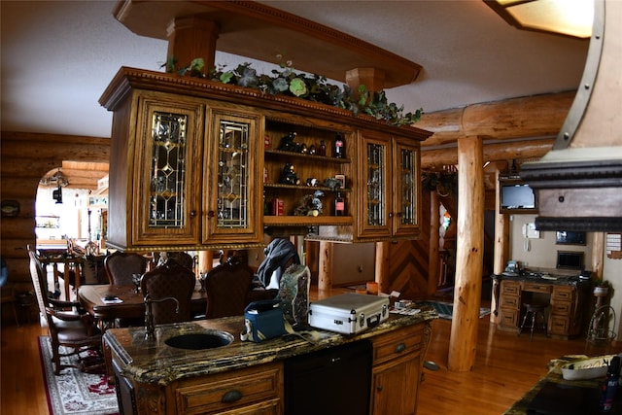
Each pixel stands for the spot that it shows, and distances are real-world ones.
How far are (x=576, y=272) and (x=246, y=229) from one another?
6.11 meters

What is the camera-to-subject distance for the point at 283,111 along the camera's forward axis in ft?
10.00

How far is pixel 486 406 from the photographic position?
13.7 ft

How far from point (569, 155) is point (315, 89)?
7.40 feet

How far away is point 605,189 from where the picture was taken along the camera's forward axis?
1.09 meters

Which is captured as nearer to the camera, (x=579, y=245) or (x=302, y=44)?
(x=302, y=44)

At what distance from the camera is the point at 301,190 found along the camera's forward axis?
11.6 feet

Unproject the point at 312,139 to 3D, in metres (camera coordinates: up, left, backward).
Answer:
(0.51, -0.01, -3.56)

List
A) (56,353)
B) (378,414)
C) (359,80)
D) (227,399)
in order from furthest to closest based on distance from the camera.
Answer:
(56,353) > (359,80) > (378,414) > (227,399)

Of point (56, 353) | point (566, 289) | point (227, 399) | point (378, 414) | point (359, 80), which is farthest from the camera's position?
point (566, 289)

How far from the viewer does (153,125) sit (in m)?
2.52

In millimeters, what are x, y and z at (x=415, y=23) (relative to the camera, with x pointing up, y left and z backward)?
(1126, -641, -2939)

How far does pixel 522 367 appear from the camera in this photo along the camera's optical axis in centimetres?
535

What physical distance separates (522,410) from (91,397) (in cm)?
367

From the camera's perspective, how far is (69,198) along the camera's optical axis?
566 inches

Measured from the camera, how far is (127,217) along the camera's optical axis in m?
2.47

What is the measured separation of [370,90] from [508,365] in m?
3.64

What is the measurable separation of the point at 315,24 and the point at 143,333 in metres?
2.11

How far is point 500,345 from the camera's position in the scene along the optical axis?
6312 millimetres

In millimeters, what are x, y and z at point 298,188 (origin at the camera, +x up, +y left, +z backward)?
(133, 83, -3285)

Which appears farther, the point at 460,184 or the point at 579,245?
the point at 579,245

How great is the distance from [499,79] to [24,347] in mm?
5900

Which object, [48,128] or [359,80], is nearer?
[359,80]
